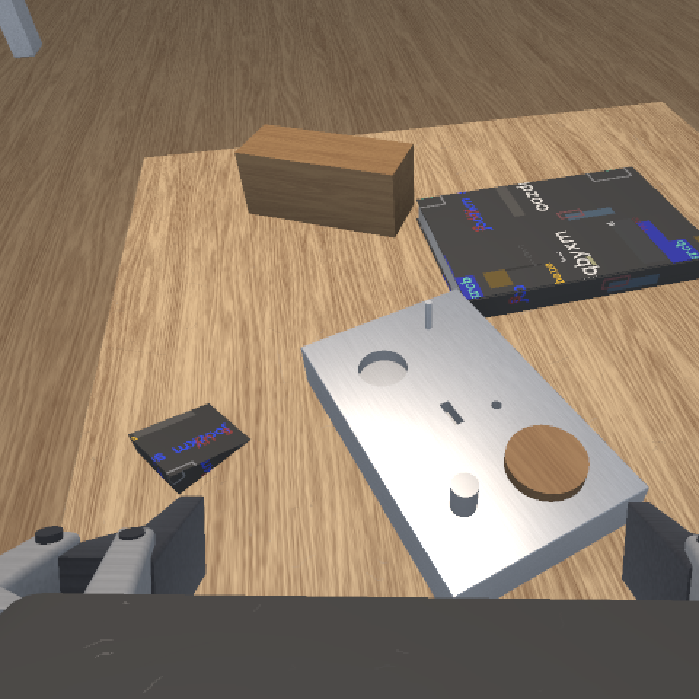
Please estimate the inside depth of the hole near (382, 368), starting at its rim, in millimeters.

10 millimetres

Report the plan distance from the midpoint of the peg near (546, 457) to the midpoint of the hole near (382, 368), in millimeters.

121 millimetres

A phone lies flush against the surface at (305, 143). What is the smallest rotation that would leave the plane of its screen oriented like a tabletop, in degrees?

0 degrees

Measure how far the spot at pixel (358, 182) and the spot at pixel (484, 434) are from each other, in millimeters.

275 millimetres

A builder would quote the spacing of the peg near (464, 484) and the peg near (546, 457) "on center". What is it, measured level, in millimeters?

53 millimetres

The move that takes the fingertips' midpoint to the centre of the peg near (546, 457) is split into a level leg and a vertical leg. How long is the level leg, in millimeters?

148 millimetres

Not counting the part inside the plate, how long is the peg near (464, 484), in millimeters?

20 millimetres

